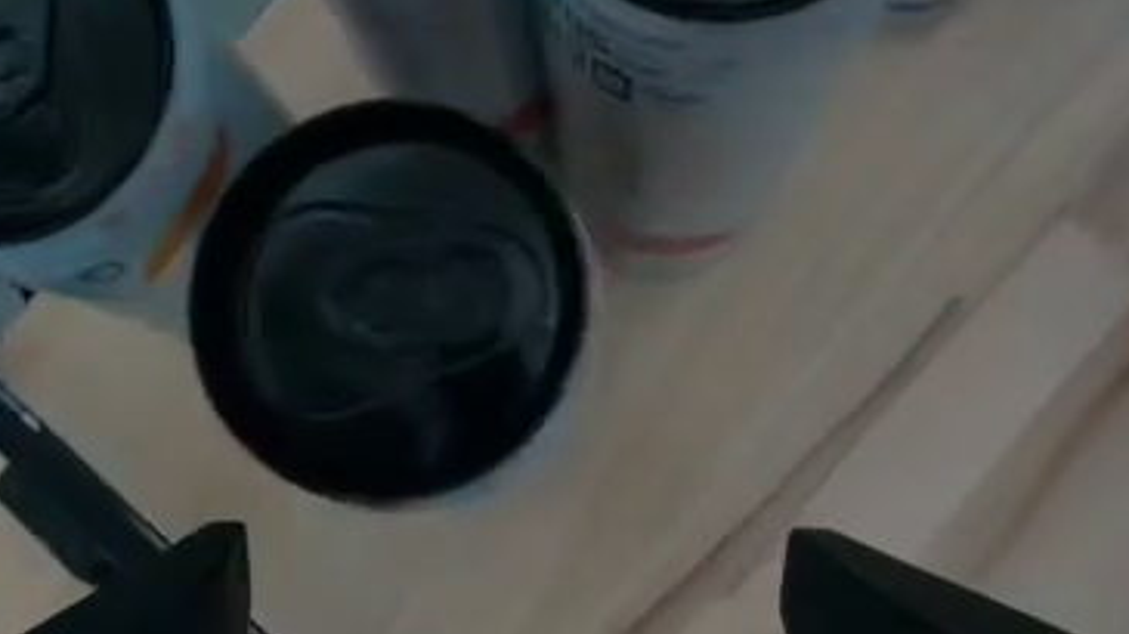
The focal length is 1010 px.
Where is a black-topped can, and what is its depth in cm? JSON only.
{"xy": [394, 255], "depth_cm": 13.4}
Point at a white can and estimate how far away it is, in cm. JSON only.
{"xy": [688, 78], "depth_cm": 14.4}
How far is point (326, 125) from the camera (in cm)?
13.5
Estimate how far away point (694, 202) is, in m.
0.206
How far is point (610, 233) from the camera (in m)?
0.249
